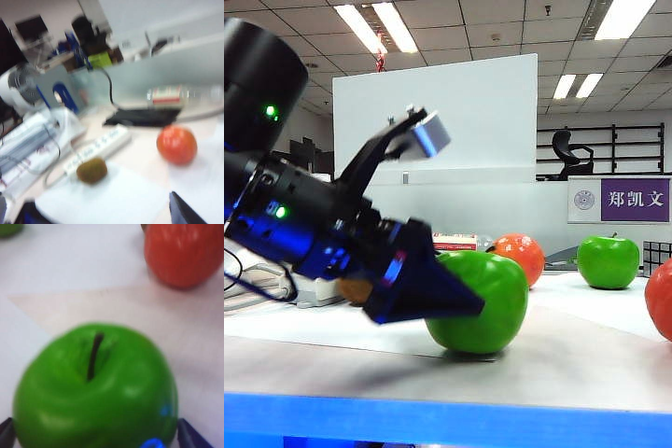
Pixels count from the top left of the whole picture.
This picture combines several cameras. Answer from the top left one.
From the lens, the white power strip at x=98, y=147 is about 22 inches away.
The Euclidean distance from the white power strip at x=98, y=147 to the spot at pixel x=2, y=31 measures 51 inches.
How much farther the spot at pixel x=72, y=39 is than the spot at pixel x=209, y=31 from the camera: 15 inches.
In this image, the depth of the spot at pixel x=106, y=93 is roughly 34 inches.
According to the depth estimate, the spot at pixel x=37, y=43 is 151 inches from the camera.
